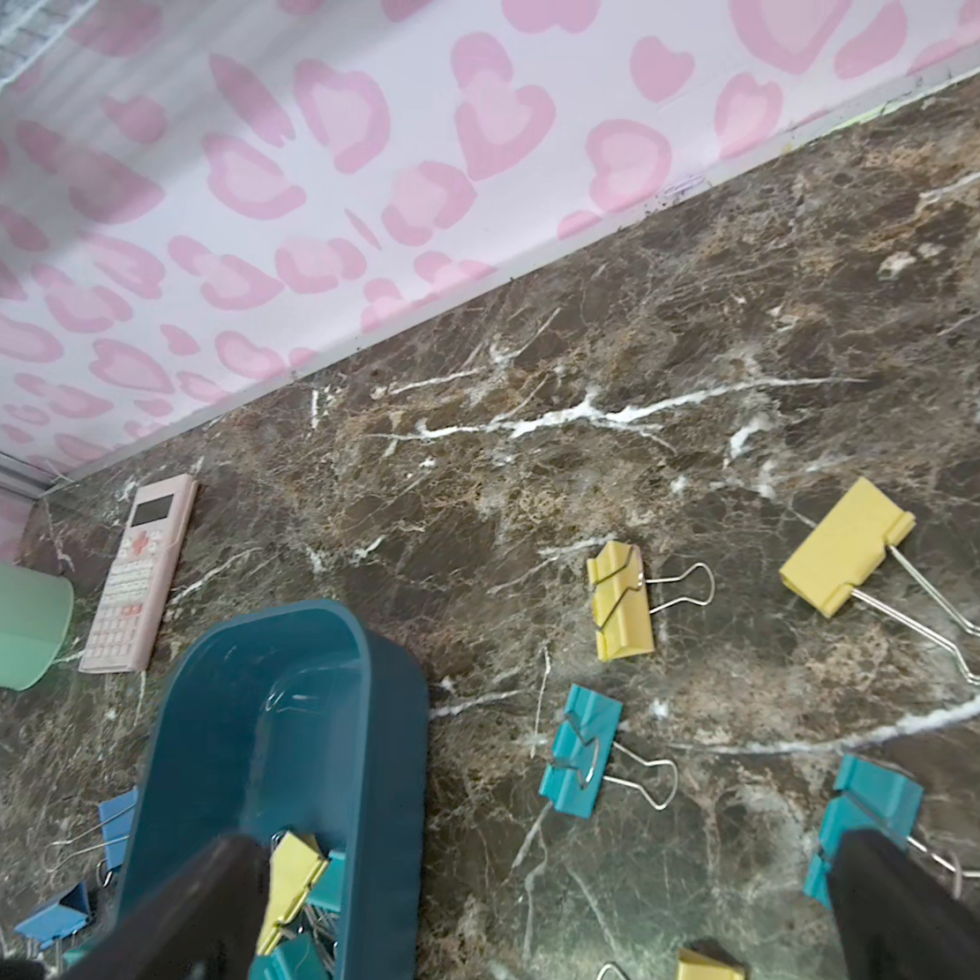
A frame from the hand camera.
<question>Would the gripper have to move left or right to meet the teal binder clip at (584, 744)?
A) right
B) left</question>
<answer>A) right</answer>
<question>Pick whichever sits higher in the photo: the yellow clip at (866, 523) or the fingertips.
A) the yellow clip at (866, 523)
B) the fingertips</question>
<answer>A) the yellow clip at (866, 523)</answer>
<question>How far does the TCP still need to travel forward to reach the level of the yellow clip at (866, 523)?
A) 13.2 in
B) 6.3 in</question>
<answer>B) 6.3 in</answer>
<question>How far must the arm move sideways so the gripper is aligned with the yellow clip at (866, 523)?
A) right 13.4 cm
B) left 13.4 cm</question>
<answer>A) right 13.4 cm</answer>
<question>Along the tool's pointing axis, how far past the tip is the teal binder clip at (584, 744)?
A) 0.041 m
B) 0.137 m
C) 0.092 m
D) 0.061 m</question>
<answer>B) 0.137 m</answer>
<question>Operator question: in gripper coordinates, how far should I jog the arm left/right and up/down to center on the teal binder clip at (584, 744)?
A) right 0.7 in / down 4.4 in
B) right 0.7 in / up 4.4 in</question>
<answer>A) right 0.7 in / down 4.4 in</answer>
